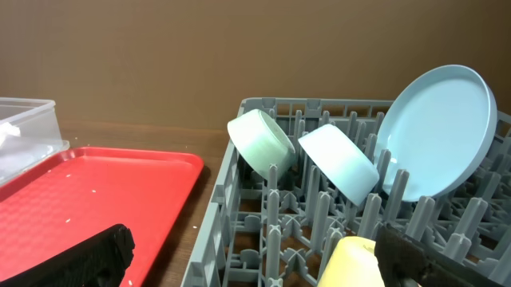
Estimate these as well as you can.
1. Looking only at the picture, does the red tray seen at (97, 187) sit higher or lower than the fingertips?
higher
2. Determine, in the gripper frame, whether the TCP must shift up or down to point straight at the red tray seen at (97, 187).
down
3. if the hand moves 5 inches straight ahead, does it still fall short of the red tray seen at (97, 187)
yes
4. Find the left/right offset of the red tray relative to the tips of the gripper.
10.2 inches to the left
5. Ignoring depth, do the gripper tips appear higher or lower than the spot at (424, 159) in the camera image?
lower
